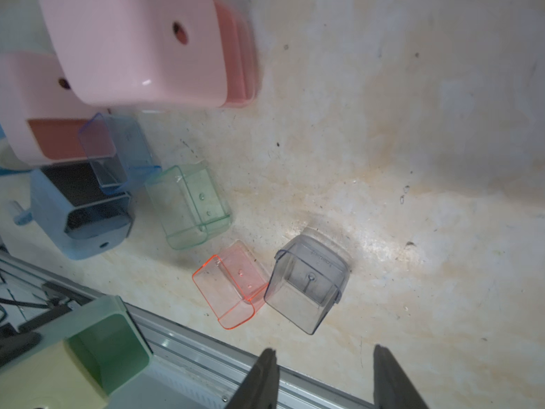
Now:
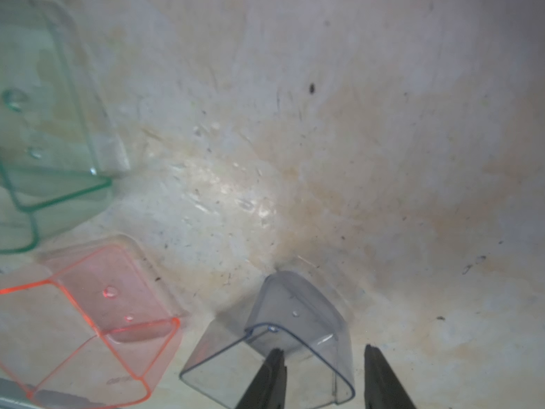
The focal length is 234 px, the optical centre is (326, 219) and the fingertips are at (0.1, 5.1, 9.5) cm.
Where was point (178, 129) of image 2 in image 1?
[243, 184]
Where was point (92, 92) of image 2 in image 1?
[218, 183]
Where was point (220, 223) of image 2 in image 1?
[268, 220]
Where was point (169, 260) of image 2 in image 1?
[256, 248]
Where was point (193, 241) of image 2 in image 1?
[262, 234]
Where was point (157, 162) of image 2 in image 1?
[241, 201]
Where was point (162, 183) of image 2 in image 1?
[244, 210]
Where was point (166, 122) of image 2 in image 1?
[239, 183]
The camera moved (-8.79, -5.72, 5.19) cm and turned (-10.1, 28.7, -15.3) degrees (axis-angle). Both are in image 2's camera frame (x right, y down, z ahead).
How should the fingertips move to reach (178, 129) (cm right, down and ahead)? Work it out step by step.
In image 1: (243, 184)
Lens distortion: small
Without the rotation = (243, 184) rotated by (10.1, -28.7, 15.3) degrees = (81, 63)
Shift in x = 81 - 178 = -97 px
Pixels from centre = 81 - 326 = -245 px
Depth = (focal length * move right - pixels from centre * move ahead) / shift = (234 * (-8.79) - (-245) * 5.19) / (-97) = (-2056.86 - (-1271.55)) / (-97) = -785.31 / (-97) = 8.1 cm
Right of the camera: about -5.2 cm
Down from the camera: about -2.9 cm
Offset = (right, down, depth) - fingertips = (-5.2, -2.9, 8.1) - (0.1, 5.1, 9.5) = (-5.3, -8.0, -1.4) cm
If I closed now, would that point be between the fingertips? no
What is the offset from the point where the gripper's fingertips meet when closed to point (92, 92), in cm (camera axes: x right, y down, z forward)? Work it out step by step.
In image 1: (218, 183)
Lens distortion: small
Without the rotation = (218, 183) rotated by (10.1, -28.7, 15.3) degrees = (26, 40)
Shift in x = 26 - 92 = -66 px
Pixels from centre = 26 - 326 = -300 px
Depth = (focal length * move right - pixels from centre * move ahead) / shift = (234 * (-8.79) - (-300) * 5.19) / (-66) = (-2056.86 - (-1557)) / (-66) = -499.86 / (-66) = 7.6 cm
Right of the camera: about -7.6 cm
Down from the camera: about -3.9 cm
Offset = (right, down, depth) - fingertips = (-7.6, -3.9, 7.6) - (0.1, 5.1, 9.5) = (-7.7, -9.0, -1.9) cm
If I closed now, would that point be between the fingertips? no
